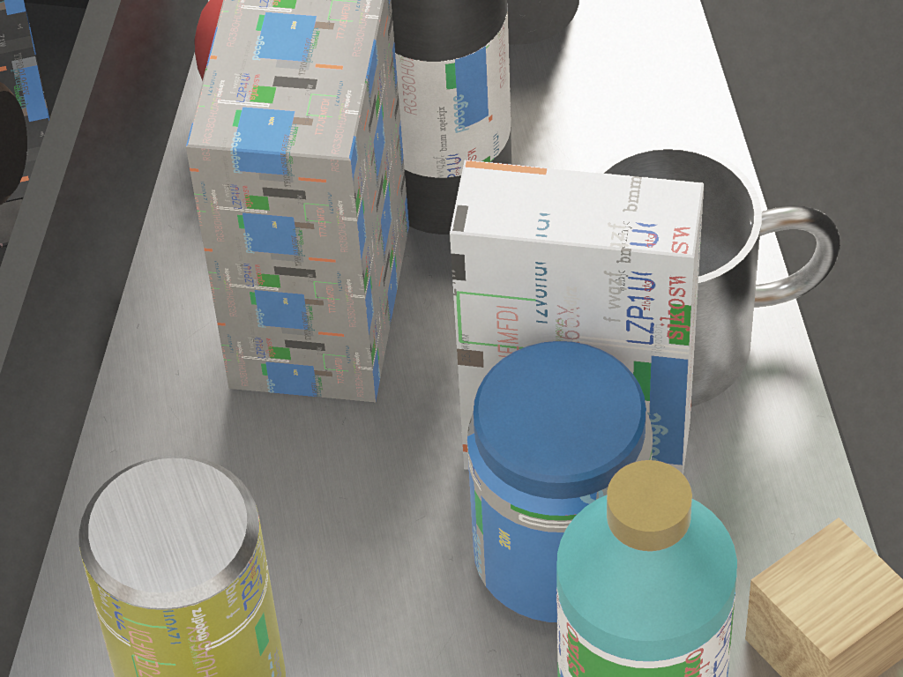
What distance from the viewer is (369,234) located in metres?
1.11

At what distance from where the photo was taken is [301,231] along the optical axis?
108.5 centimetres

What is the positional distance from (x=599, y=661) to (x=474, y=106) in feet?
0.89

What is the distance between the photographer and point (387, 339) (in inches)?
47.02

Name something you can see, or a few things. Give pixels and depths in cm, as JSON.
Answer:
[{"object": "can", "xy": [181, 572], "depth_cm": 98.6}, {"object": "bottle", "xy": [645, 582], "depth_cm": 97.6}]

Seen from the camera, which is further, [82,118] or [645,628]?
[82,118]

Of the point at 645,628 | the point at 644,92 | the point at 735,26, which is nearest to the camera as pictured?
the point at 645,628

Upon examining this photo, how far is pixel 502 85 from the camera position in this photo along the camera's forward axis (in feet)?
3.85

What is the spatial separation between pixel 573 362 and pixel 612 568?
0.344ft

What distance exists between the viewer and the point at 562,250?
102.3 centimetres

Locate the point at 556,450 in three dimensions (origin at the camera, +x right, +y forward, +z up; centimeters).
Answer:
(4.0, 103.0, -4.2)

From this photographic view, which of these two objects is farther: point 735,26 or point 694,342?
point 735,26

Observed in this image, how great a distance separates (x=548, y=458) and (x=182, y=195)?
292 millimetres

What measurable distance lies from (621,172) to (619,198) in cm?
11.5

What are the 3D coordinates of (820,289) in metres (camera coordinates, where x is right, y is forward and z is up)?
(0.236, 1.758, 0.031)

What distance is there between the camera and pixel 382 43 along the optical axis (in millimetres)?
1099

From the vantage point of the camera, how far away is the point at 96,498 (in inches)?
39.65

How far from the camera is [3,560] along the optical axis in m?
1.08
